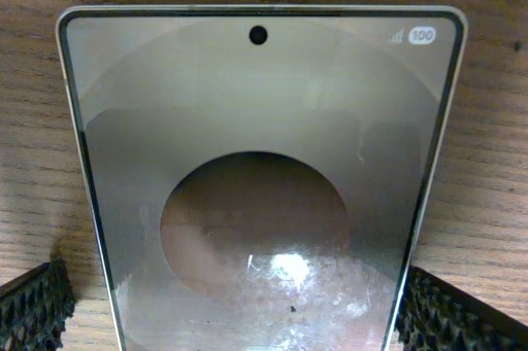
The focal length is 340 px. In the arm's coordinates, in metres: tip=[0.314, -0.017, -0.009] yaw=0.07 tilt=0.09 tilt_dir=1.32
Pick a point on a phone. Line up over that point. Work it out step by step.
Phone: pixel (259, 110)
Going straight down, the gripper lands at: (236, 284)
Gap right in the image ≈ 0.005 m
Gap up in the image ≈ 0.051 m
Image right, in the arm's axes = (cos(yaw), sin(yaw)) = (cos(0.07), sin(0.07)) = (0.998, 0.070)
Image up, in the arm's axes = (-sin(yaw), cos(yaw)) = (-0.070, 0.998)
Move = gap right × image right + gap up × image up = 0.005 × (0.998, 0.070) + 0.051 × (-0.070, 0.998) = (0.001, 0.051) m
Goal = tip + move = (0.314, -0.017) + (0.001, 0.051) = (0.315, 0.034) m
Length of the move = √(0.001² + 0.051²) = 0.051 m
Lined up to begin with (within 0.02 m)? 0.051 ≥ 0.02, so no
